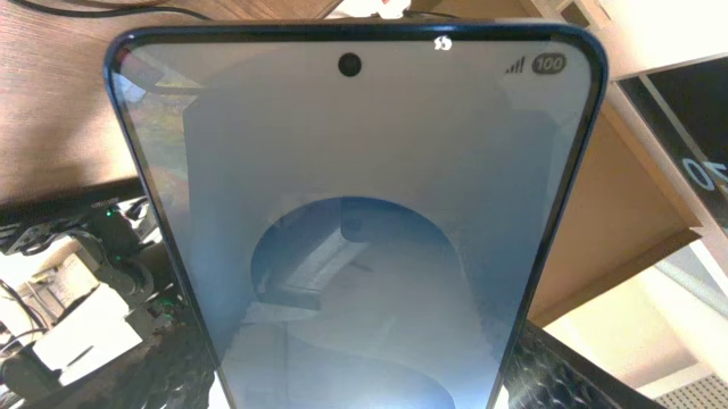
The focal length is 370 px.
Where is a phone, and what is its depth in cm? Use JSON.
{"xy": [357, 151], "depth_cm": 6.3}
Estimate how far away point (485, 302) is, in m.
0.08
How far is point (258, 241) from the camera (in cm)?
7.2
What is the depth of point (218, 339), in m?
0.09
